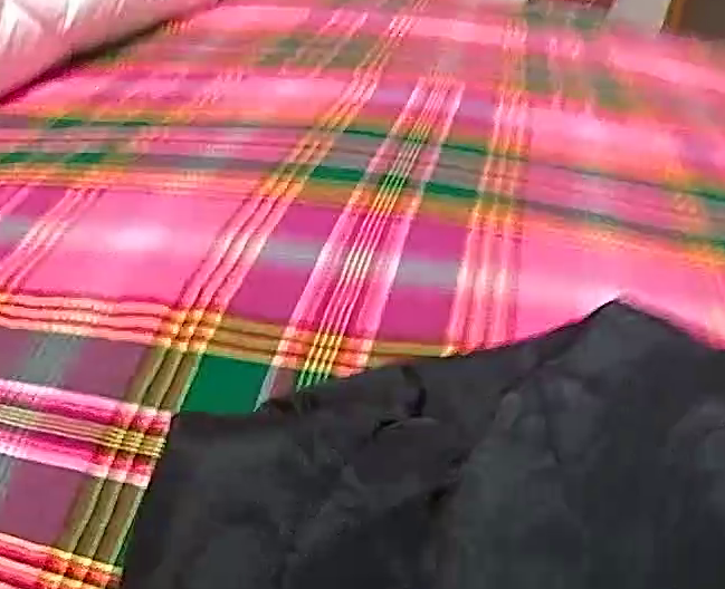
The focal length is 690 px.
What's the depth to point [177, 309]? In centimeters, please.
about 33.8 cm
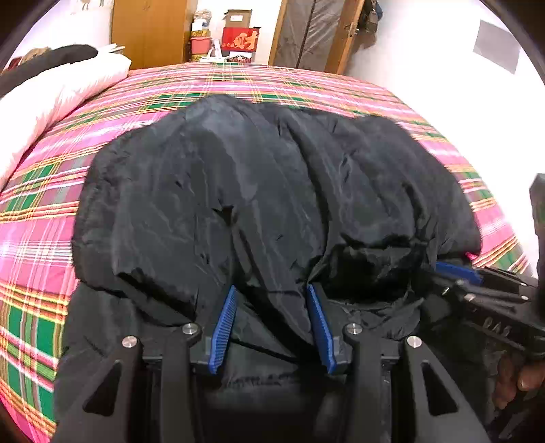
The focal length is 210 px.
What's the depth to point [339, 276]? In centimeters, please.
about 13.4 cm
